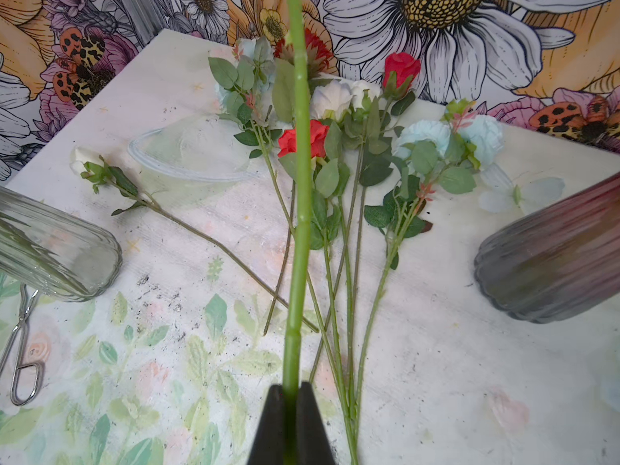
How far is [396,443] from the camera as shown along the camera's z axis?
27.8 centimetres

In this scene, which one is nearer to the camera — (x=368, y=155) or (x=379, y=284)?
(x=379, y=284)

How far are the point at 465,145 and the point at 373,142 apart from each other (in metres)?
0.12

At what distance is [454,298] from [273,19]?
53.4 centimetres

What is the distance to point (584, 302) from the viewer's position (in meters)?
0.26

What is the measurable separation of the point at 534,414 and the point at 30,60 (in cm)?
91.1

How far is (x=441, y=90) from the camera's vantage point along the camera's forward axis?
1.566ft

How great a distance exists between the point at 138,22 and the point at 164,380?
2.429 ft

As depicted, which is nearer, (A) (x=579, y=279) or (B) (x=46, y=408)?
(A) (x=579, y=279)

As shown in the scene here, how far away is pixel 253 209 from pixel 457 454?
357 mm

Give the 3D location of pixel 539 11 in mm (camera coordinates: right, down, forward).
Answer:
(271, -245, 353)

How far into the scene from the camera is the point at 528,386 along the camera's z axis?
297mm

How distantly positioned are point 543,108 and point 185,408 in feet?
2.04

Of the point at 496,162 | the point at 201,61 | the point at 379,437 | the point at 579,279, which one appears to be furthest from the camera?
the point at 201,61

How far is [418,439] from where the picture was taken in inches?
11.00

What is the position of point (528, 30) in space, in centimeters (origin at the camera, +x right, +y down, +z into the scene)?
(27.3, -23.6, 37.2)

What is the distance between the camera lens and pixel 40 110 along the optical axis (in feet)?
1.67

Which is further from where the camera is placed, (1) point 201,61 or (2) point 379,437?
(1) point 201,61

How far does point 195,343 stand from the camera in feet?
1.06

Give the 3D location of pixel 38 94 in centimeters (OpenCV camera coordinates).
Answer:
(-54.1, -25.7, 49.8)

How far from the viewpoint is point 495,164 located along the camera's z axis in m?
0.41

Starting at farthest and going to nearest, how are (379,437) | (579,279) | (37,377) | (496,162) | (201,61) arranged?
(201,61) → (496,162) → (37,377) → (379,437) → (579,279)

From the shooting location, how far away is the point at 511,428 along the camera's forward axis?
0.28m
